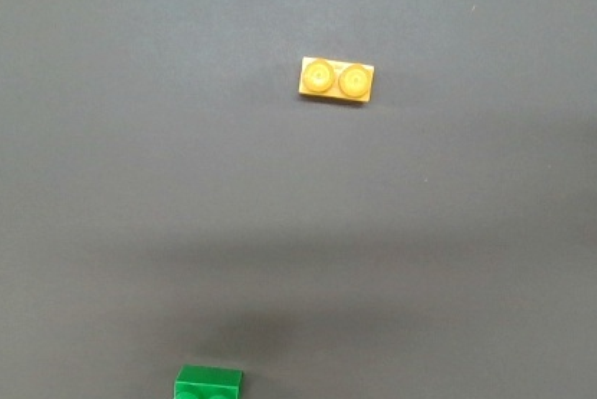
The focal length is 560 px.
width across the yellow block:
3.3 cm
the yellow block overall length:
5.9 cm
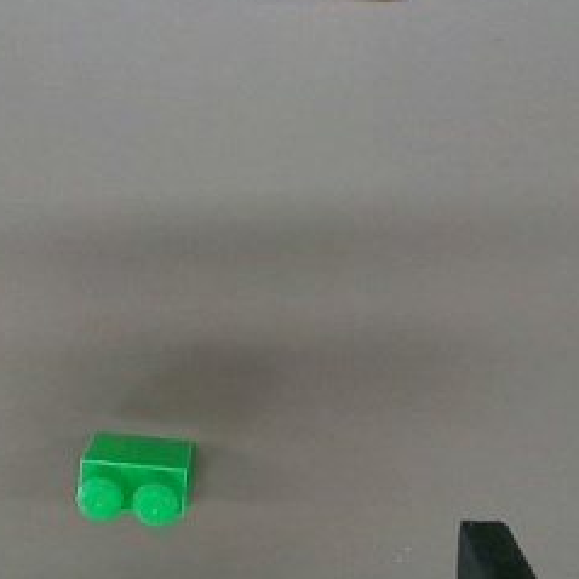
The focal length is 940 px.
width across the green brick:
6.4 cm
